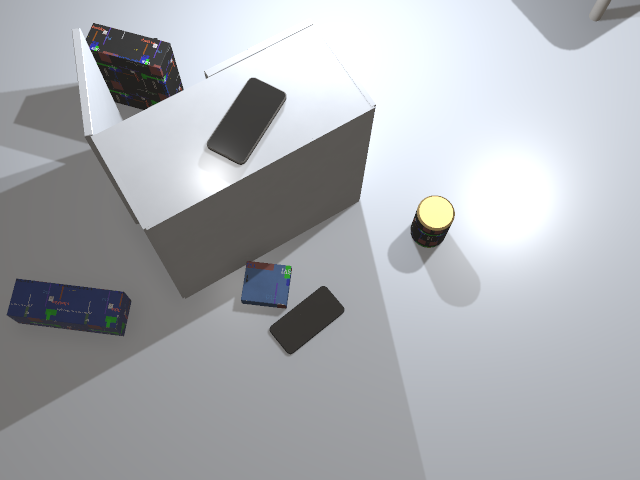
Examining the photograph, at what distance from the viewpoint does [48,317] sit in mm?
1451

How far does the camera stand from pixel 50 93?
1689mm

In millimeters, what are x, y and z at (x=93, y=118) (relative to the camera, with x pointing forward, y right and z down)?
(1249, -368, -198)

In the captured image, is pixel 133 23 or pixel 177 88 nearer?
pixel 177 88

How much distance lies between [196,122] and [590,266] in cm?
86.4

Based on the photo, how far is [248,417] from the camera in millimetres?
1462

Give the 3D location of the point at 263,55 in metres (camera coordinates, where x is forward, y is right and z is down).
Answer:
(1.272, -0.094, -0.306)

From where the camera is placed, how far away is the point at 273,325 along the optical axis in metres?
1.514

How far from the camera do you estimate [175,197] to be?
1184 millimetres

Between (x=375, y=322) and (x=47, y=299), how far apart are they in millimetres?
635

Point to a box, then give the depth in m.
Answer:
(69, 307), 1.458 m

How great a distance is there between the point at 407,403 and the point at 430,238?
32.5cm

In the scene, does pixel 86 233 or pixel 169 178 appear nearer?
pixel 169 178

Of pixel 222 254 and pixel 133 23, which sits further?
pixel 133 23

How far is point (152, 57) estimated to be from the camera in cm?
149.1

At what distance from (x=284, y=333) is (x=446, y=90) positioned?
0.656m

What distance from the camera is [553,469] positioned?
4.723 feet

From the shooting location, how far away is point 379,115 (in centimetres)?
168.5
